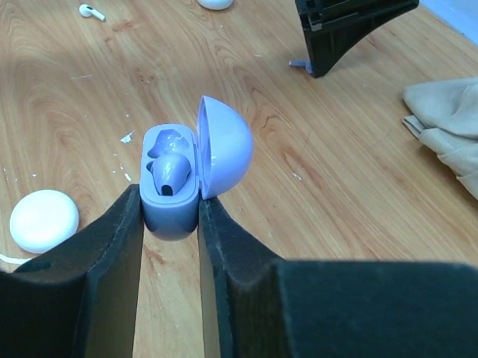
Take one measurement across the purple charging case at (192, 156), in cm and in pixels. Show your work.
Actual span ≈ 4.6 cm
Edge pixels: (143, 210), (235, 111)
Span in the image = √((235 − 143)² + (210 − 111)²) = 135 px
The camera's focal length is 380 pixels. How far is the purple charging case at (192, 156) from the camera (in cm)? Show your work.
Depth = focal length × actual span ÷ span in the image = 380 × 4.6 ÷ 135 = 12.9 cm
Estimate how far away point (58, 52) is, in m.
0.415
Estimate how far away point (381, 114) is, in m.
0.406
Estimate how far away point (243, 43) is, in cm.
45.5
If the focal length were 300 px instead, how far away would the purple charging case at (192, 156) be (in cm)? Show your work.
Depth = focal length × actual span ÷ span in the image = 300 × 4.6 ÷ 135 = 10.2 cm
